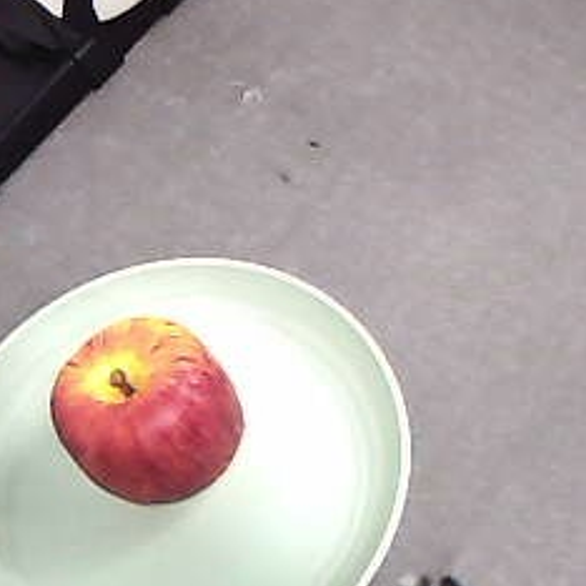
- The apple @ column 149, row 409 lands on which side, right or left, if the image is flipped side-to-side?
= right
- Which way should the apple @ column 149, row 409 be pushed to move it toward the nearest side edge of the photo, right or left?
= left
